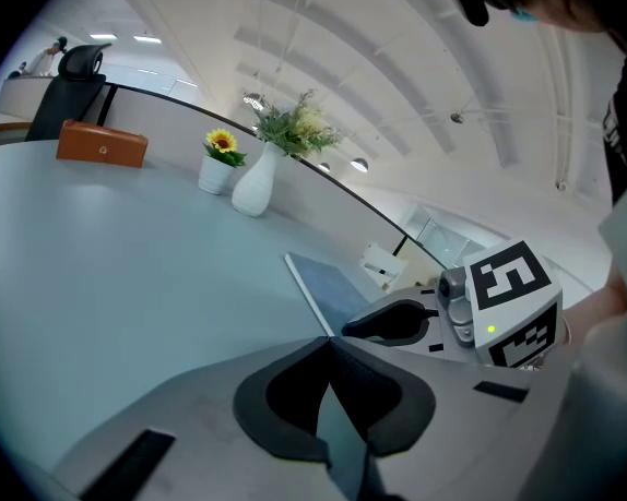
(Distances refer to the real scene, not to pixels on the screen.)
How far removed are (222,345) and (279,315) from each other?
7.2 cm

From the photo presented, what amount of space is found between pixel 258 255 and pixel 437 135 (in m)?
4.71

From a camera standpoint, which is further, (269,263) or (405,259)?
(405,259)

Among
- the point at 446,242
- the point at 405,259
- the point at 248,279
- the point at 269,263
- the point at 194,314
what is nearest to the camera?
the point at 194,314

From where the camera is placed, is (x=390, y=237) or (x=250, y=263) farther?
(x=390, y=237)

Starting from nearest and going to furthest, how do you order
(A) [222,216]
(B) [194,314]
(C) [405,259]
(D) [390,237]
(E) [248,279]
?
(B) [194,314], (E) [248,279], (A) [222,216], (D) [390,237], (C) [405,259]

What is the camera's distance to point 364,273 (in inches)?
21.25

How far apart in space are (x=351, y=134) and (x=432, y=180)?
2.68m

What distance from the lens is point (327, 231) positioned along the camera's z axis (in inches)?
33.61

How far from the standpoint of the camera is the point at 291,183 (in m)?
0.70

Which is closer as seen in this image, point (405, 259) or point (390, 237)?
point (390, 237)

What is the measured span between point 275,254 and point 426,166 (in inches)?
193.71

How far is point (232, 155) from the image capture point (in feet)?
1.35

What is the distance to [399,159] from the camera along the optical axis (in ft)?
14.10

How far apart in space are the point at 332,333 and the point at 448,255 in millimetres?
5250

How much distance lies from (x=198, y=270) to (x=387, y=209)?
5.00m

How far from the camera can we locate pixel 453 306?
0.10 m

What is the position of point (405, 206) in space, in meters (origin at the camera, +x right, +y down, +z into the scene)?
(2.439, -1.190, 3.963)

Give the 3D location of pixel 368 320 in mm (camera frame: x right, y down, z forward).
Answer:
(59, 75, 163)

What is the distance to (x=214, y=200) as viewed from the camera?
407 mm

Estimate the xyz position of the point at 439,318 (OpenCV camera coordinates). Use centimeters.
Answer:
(11.0, 5.9, 11.5)

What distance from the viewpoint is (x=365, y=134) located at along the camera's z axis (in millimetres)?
4225

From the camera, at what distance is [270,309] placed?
176 millimetres
